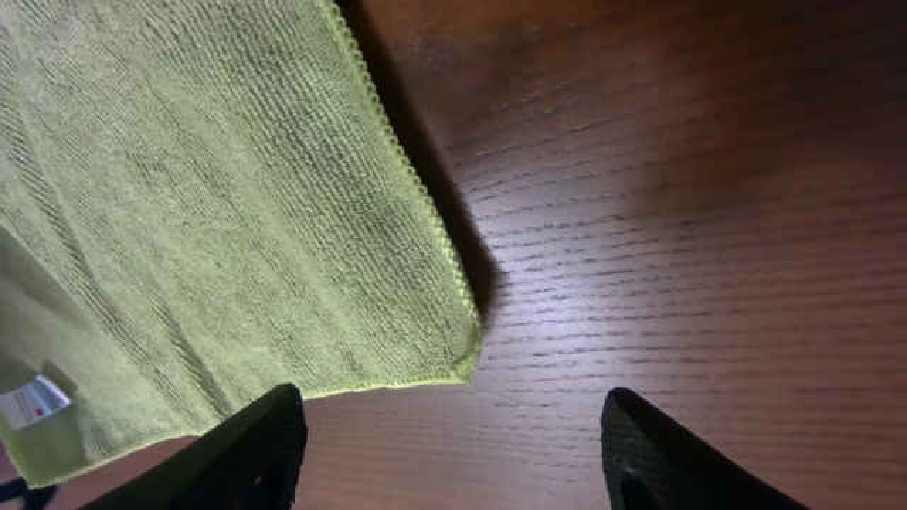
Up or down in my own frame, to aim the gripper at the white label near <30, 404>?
down
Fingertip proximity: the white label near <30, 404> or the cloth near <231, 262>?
the cloth
